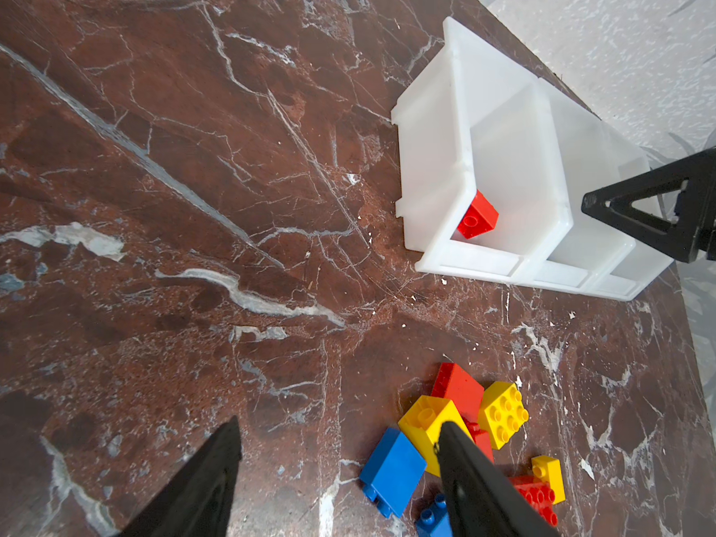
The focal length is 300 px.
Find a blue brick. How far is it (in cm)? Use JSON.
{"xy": [392, 472], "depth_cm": 20.3}
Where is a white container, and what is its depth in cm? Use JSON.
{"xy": [496, 135], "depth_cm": 31.2}
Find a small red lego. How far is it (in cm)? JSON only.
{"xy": [479, 222], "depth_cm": 28.6}
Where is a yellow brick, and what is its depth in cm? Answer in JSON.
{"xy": [502, 416], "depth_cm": 25.4}
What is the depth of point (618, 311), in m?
0.44
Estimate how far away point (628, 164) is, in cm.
40.5
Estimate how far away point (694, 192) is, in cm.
19.8
